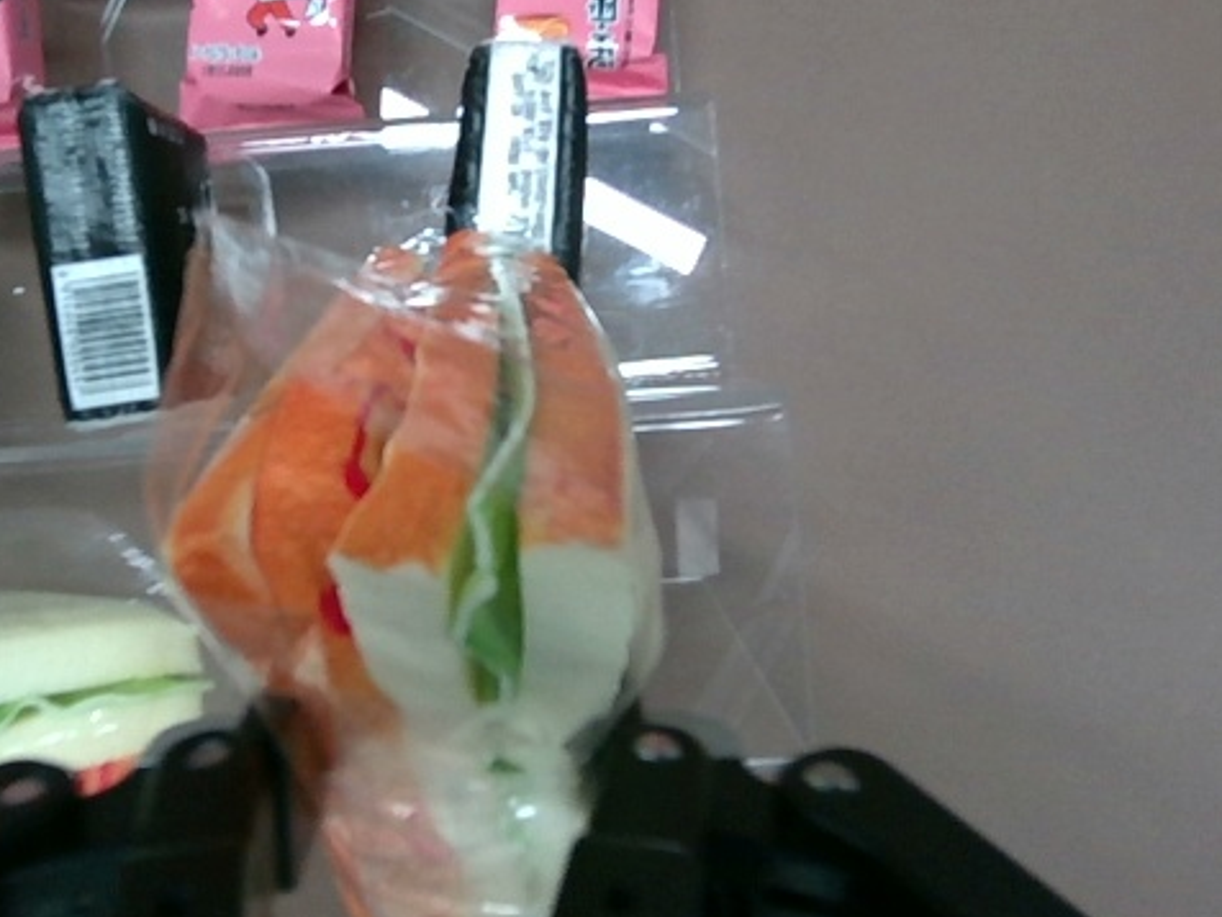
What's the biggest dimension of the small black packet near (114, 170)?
7.3 cm
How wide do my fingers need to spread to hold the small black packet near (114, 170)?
3.3 cm
